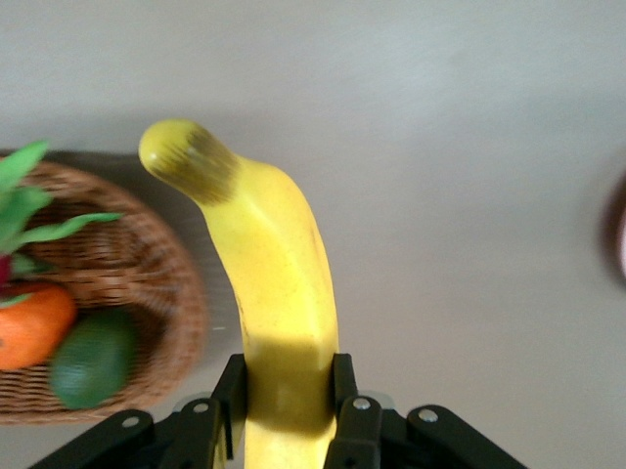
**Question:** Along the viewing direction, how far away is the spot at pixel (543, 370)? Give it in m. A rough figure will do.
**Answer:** approximately 0.46 m

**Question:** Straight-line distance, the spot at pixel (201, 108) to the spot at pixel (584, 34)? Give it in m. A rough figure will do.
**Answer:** approximately 0.34 m

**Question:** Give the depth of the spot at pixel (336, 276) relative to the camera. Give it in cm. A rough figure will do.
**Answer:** approximately 39 cm

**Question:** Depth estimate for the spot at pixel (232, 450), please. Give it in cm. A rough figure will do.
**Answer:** approximately 13 cm

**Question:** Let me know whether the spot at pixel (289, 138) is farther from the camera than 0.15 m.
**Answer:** yes

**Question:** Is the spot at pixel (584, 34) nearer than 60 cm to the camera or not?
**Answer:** yes

